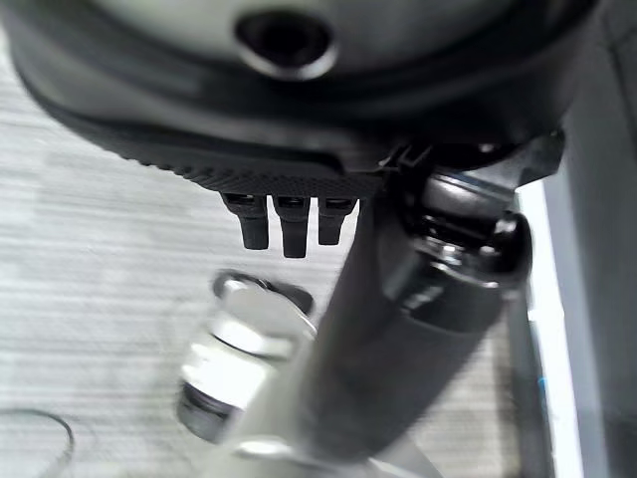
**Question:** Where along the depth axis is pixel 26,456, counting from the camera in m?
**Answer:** The range from the camera to pixel 26,456 is 0.491 metres.

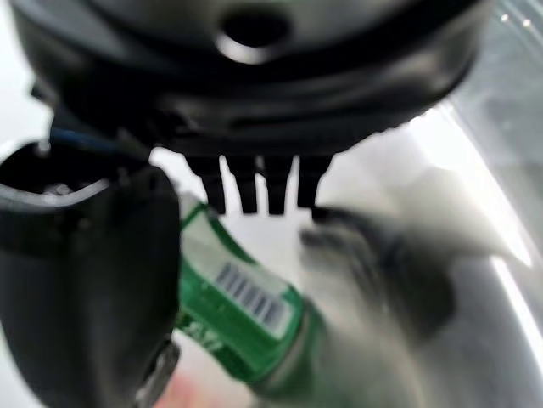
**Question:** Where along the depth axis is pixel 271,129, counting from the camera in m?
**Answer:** The range from the camera to pixel 271,129 is 0.063 metres.

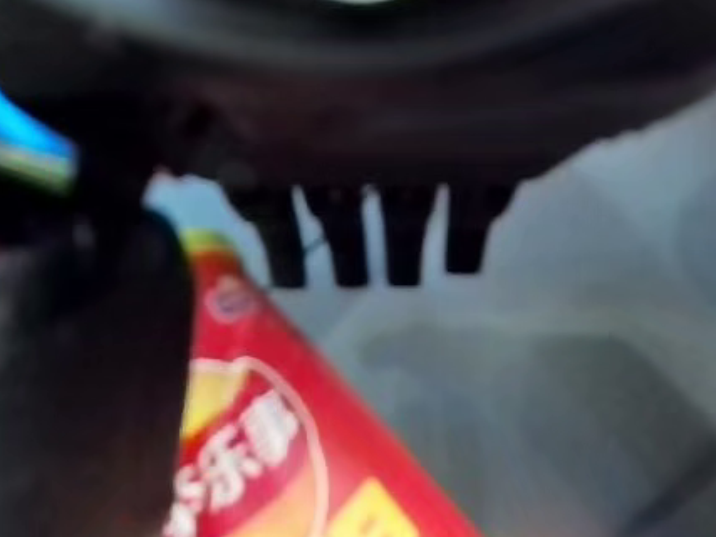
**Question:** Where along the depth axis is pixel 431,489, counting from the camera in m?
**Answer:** The range from the camera to pixel 431,489 is 0.122 metres.

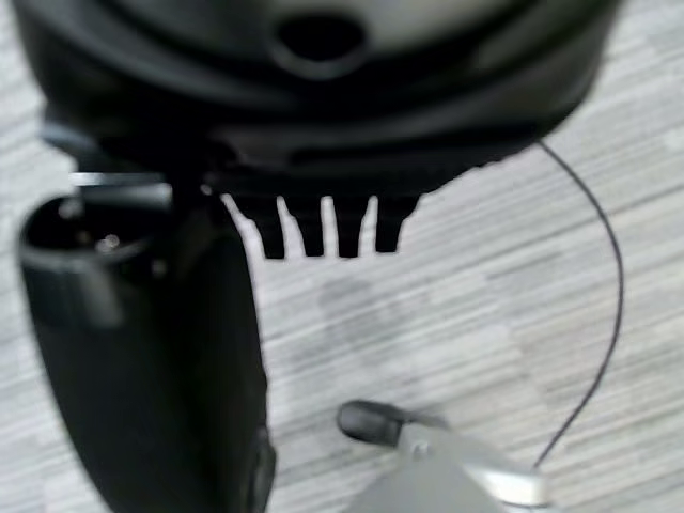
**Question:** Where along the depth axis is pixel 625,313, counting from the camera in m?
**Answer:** The range from the camera to pixel 625,313 is 0.552 metres.

